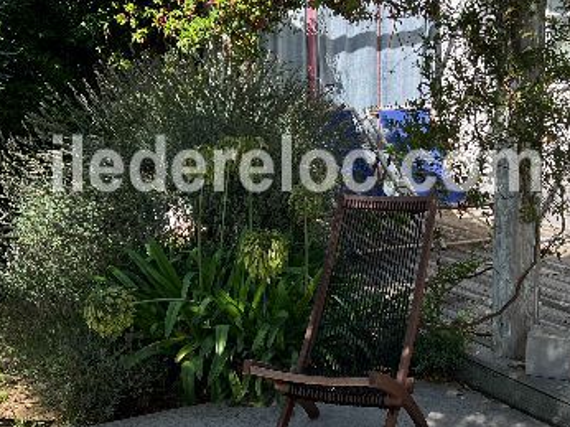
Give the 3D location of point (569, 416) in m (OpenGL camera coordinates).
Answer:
(1.30, -0.93, -4.73)

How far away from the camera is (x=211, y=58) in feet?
21.7

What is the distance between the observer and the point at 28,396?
5454 mm

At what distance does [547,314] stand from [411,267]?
186cm

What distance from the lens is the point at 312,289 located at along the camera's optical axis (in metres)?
5.33

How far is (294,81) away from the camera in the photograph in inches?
261

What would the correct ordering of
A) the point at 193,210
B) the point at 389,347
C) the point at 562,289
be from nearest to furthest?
1. the point at 389,347
2. the point at 193,210
3. the point at 562,289

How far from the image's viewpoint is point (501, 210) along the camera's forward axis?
5261 mm

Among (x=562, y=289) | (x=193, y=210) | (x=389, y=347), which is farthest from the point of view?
(x=562, y=289)

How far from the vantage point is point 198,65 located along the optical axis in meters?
6.82

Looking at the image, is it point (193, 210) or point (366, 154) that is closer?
point (193, 210)

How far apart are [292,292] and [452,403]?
971 mm

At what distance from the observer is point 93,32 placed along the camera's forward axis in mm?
8139

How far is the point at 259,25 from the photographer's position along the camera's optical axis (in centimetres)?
851

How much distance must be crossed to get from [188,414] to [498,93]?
2167 millimetres

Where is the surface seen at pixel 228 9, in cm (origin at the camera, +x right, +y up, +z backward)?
(-47, 168, -836)

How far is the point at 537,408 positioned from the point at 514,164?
3.88 feet

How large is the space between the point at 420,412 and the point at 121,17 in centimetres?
473

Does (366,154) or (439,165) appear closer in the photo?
(439,165)

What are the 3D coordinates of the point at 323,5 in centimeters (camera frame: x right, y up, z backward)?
(24, 130, -634)

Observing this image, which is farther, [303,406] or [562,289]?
[562,289]

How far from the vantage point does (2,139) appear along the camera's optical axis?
7.30 metres

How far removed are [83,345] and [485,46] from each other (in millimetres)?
2458
